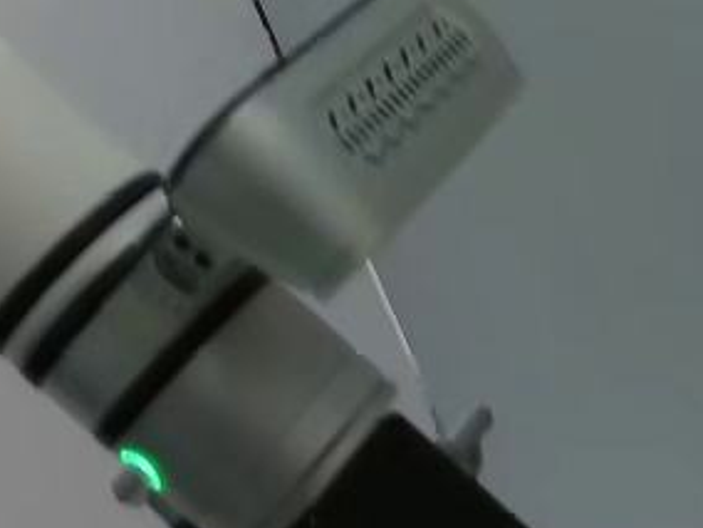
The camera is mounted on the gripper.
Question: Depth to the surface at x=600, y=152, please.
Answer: 0.840 m

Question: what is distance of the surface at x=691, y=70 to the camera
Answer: 0.764 m

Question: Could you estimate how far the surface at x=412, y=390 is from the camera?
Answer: 1.052 m

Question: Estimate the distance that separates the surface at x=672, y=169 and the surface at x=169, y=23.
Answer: 0.426 m

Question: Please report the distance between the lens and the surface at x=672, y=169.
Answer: 0.796 m

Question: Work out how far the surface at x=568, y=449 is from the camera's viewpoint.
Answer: 0.941 m

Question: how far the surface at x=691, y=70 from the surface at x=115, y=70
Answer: 0.443 m

